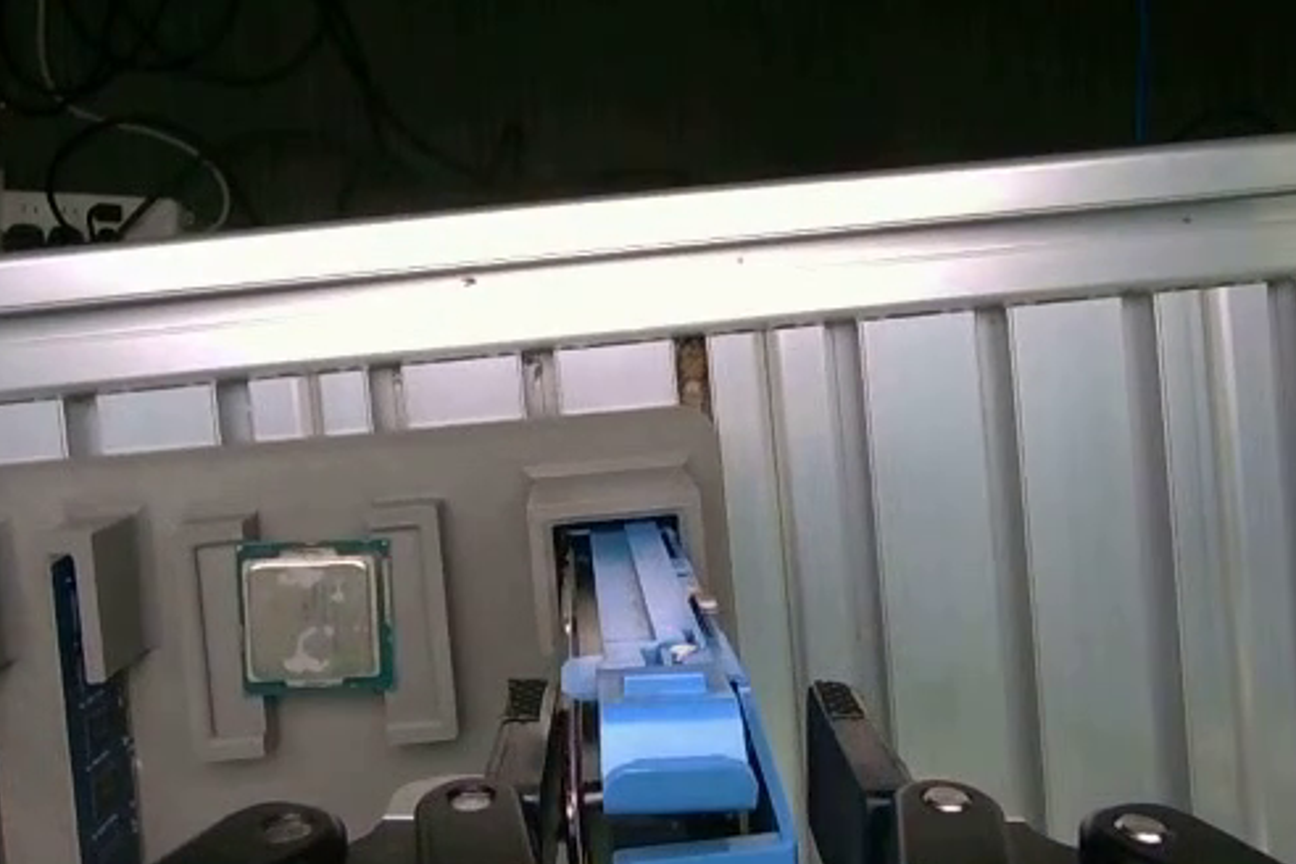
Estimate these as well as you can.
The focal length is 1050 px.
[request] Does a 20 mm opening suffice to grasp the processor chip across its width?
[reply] No.
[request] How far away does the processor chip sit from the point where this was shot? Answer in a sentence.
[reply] Relative to the camera, the processor chip sits at a depth of 251 mm.
